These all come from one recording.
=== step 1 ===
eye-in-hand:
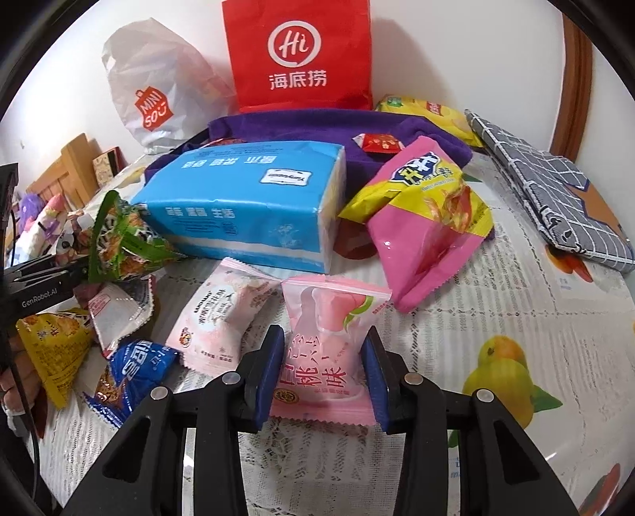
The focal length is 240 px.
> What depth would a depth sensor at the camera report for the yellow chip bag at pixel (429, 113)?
~308 millimetres
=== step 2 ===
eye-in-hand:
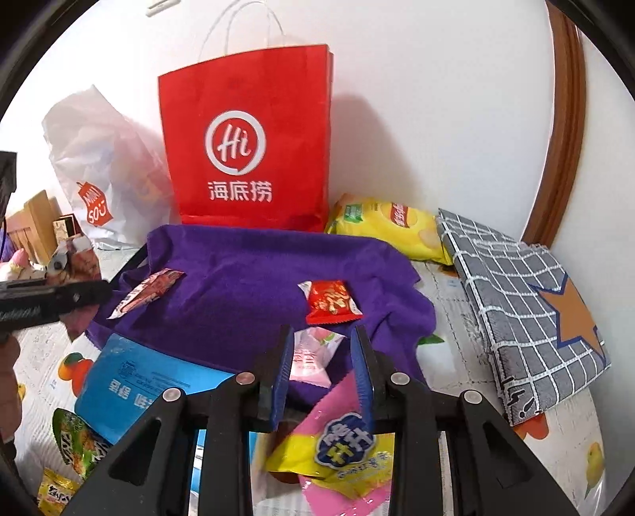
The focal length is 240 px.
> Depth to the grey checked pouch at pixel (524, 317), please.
~224 millimetres
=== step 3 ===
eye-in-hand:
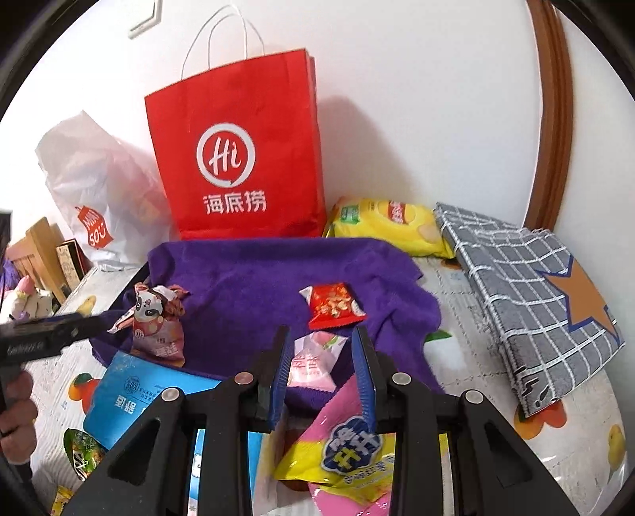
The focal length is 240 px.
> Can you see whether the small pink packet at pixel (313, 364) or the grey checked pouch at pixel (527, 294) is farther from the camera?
The grey checked pouch
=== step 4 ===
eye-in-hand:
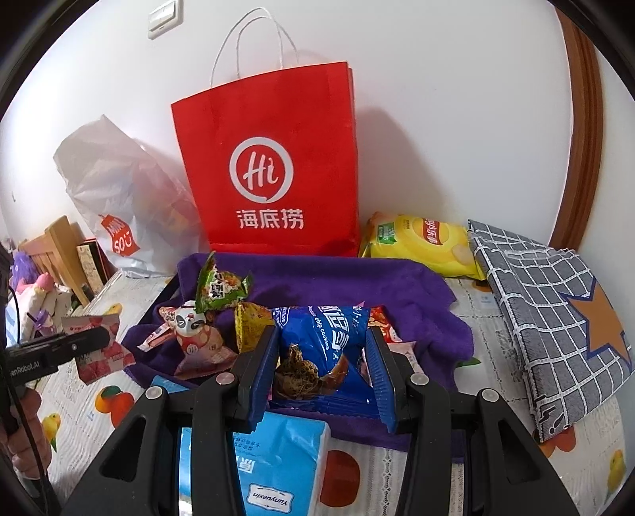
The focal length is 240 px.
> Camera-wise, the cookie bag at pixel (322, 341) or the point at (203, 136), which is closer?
The cookie bag at pixel (322, 341)
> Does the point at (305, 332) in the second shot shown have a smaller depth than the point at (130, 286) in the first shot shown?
No
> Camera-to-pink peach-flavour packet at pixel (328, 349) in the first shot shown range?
~99 millimetres
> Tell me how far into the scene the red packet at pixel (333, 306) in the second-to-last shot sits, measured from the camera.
~238 millimetres
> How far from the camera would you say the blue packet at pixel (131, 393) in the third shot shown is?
~117 millimetres
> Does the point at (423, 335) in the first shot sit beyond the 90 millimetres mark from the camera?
Yes
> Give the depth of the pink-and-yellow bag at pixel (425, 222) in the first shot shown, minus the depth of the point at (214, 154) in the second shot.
-143 millimetres
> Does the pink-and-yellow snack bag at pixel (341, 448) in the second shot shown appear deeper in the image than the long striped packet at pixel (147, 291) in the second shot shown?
No
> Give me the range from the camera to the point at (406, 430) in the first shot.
~64 millimetres
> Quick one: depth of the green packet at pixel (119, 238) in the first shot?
~115 millimetres
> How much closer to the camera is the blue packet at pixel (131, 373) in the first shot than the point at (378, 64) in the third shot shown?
184 millimetres
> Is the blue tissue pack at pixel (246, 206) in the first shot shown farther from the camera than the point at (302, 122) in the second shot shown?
No
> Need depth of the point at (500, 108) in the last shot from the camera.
~254 millimetres
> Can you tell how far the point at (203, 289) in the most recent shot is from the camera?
~223 millimetres
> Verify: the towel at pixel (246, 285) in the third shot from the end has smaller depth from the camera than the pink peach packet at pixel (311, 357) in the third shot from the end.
No
